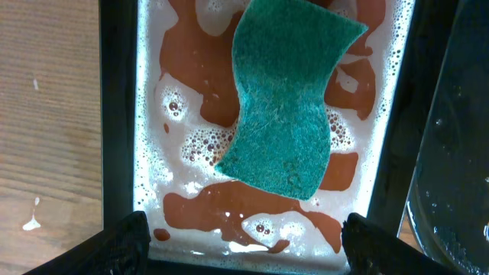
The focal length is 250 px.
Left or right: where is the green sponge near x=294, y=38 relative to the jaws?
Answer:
right
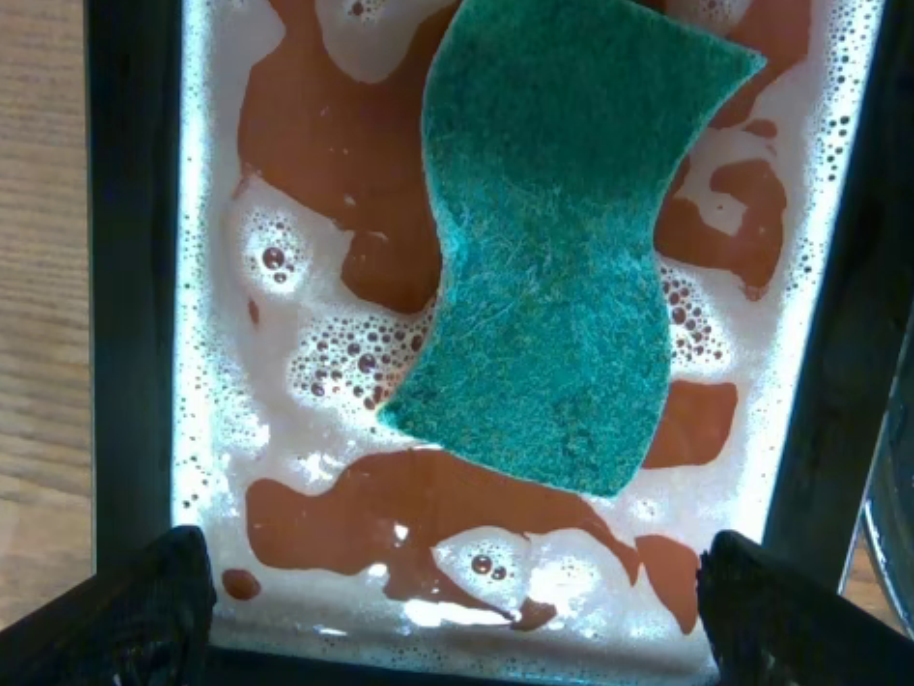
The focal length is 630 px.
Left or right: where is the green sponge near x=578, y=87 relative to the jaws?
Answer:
right
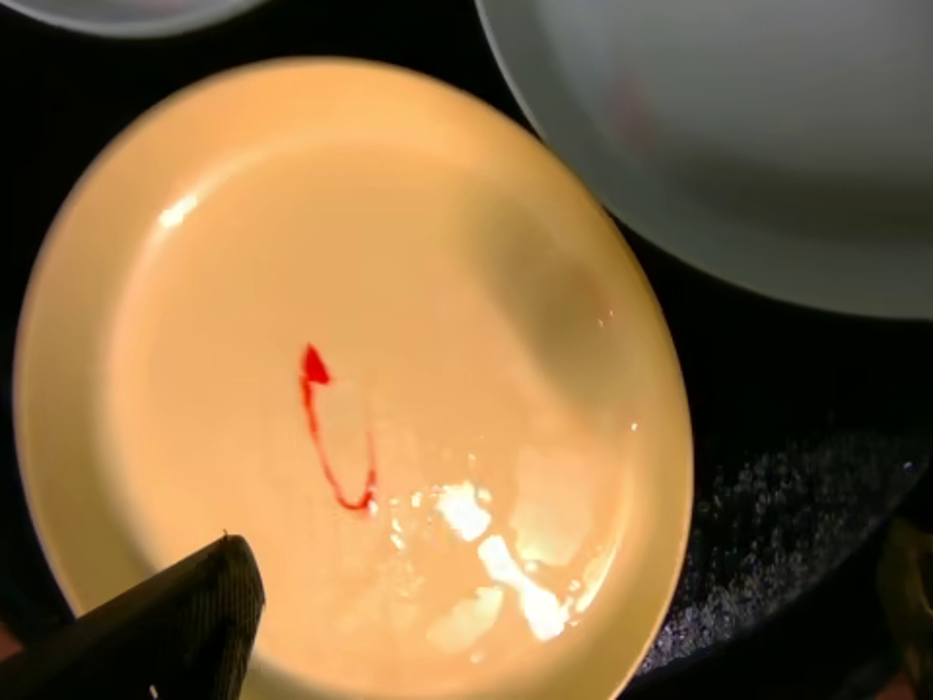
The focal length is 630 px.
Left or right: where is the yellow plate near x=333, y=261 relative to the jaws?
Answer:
left
